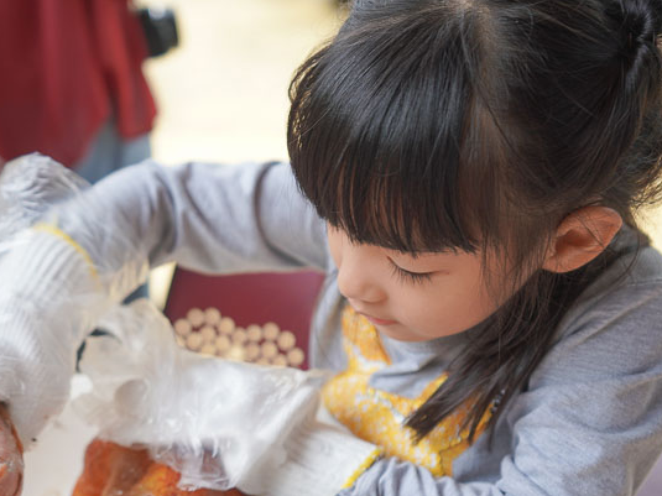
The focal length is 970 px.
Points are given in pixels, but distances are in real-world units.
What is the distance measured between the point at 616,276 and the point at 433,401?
19cm

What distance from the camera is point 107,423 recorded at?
872 mm

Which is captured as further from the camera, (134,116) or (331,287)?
(134,116)

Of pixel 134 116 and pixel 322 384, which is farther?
pixel 134 116

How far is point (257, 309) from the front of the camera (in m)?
1.31

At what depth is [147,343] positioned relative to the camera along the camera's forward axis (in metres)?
0.89

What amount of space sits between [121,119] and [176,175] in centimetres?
54

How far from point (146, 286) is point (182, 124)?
9.12ft

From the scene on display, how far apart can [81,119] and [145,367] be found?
761 millimetres

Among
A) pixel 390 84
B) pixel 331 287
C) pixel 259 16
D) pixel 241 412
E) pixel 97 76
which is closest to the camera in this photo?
pixel 390 84

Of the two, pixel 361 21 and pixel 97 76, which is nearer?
pixel 361 21

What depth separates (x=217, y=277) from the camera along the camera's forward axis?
131 centimetres

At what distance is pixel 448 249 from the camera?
2.45 ft

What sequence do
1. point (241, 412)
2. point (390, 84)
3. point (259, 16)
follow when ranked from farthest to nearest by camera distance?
point (259, 16)
point (241, 412)
point (390, 84)

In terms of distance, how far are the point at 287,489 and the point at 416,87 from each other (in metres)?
0.36

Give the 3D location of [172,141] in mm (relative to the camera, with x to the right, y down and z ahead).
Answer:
(-674, -453, 4122)

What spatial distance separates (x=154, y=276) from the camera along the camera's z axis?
10.5 feet

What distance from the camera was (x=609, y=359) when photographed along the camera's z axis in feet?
2.76

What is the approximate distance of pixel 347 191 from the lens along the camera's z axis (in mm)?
744

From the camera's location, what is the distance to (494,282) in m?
0.79

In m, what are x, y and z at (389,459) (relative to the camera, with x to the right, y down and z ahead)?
(0.05, 0.19, 0.86)

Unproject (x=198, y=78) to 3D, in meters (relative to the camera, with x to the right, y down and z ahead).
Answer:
(-0.66, -0.84, 4.84)

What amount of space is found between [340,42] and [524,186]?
177 mm
